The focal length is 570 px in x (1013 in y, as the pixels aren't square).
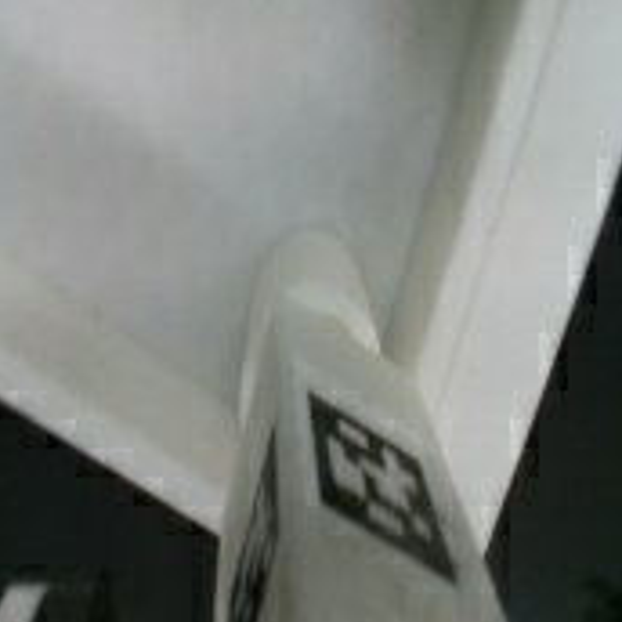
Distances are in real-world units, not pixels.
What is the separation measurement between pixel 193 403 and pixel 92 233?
0.116 ft

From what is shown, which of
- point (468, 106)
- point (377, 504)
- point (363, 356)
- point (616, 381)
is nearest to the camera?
point (377, 504)

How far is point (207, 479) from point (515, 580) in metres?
0.097

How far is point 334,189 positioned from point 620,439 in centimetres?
9.3

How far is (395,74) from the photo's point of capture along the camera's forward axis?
142 millimetres

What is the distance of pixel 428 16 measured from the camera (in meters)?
0.140

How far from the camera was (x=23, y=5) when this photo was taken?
0.136 metres

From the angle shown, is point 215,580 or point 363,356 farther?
point 215,580

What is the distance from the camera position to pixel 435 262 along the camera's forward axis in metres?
0.131

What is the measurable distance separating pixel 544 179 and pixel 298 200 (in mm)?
59

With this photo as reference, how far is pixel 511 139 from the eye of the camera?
0.393 feet

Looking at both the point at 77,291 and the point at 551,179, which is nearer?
the point at 551,179

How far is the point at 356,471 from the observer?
0.269ft

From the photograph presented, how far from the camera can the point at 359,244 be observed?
15.0 centimetres

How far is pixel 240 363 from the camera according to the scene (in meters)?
0.155

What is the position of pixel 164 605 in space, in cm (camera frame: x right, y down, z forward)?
(-4.3, 4.9, 16.9)

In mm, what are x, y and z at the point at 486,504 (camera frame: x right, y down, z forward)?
(42, 26, 135)

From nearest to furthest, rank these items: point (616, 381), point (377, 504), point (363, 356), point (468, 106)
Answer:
point (377, 504), point (363, 356), point (468, 106), point (616, 381)

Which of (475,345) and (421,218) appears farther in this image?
(421,218)

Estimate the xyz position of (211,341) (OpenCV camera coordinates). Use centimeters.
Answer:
(-2.7, 0.5, 15.4)

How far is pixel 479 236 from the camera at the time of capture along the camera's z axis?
0.124m

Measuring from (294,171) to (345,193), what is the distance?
0.044 feet
